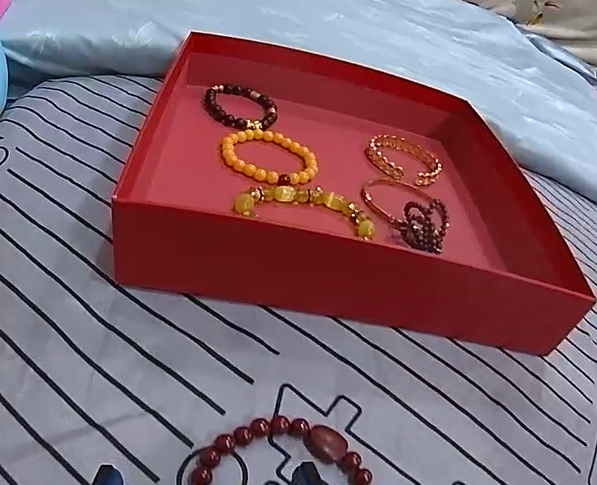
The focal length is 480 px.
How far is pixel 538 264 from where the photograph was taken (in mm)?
272

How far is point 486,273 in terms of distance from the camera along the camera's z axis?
20.4cm

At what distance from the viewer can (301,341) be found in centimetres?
20.8

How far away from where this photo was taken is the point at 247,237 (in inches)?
7.40

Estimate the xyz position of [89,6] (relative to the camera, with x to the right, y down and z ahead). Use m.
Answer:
(-0.180, -0.236, 0.392)

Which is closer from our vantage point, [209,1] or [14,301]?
[14,301]

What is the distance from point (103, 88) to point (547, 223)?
330mm

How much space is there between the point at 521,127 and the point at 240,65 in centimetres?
27.9

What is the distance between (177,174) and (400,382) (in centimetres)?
17.0

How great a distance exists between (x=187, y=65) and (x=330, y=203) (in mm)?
169

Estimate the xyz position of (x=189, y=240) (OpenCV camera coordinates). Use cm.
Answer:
(-4.3, -0.1, 18.8)

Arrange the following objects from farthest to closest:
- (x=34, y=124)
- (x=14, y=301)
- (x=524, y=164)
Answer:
1. (x=524, y=164)
2. (x=34, y=124)
3. (x=14, y=301)

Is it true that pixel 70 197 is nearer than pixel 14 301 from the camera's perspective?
No

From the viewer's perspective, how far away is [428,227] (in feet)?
0.906

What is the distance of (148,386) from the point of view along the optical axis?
170mm

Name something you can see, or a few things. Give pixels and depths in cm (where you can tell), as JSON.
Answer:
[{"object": "orange bead bracelet", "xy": [268, 155]}, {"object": "yellow stone bracelet", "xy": [310, 206]}, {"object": "bunched garnet strand", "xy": [425, 225]}, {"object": "striped bedsheet", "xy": [47, 405], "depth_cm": 15.1}, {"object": "gold chain bangle", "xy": [403, 157]}, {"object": "thin bangle", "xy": [392, 201]}]

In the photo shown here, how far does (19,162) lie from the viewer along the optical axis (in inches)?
10.04

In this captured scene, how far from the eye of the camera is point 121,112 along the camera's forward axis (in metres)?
0.325
